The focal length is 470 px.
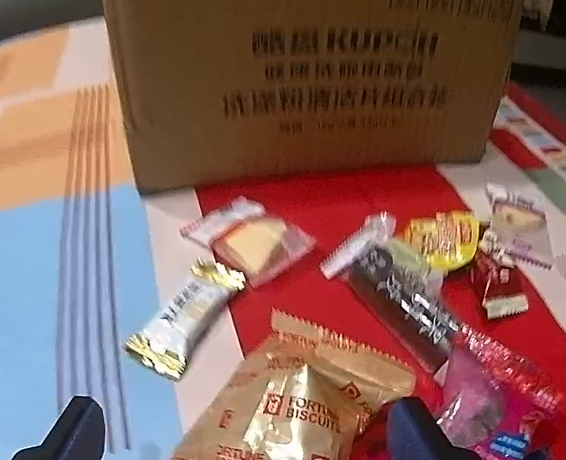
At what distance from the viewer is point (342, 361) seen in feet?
0.50

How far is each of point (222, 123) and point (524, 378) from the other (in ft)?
0.62

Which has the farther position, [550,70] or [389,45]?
[550,70]

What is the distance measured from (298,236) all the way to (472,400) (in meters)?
0.12

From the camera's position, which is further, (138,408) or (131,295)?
(131,295)

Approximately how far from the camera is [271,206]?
261 mm

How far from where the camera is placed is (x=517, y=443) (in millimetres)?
131

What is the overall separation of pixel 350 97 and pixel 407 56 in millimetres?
40

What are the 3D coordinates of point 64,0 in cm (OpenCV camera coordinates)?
(-32.1, -36.1, 59.5)

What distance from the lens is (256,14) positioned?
205 mm

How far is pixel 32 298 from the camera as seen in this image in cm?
20.3

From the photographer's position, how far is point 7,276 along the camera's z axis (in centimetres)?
21.3

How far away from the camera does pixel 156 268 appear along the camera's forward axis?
22.2cm

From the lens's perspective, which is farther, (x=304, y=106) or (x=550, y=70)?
(x=550, y=70)

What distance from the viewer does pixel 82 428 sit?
0.300 ft

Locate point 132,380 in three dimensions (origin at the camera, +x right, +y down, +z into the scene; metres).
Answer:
(-0.061, 0.060, 0.174)

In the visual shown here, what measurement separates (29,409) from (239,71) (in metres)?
0.18

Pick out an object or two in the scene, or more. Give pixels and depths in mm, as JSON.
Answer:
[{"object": "pink packet", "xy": [494, 411], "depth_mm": 139}, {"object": "gold fortune biscuit bag", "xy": [289, 449], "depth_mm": 126}, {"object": "cardboard box", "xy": [312, 47], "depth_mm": 223}]
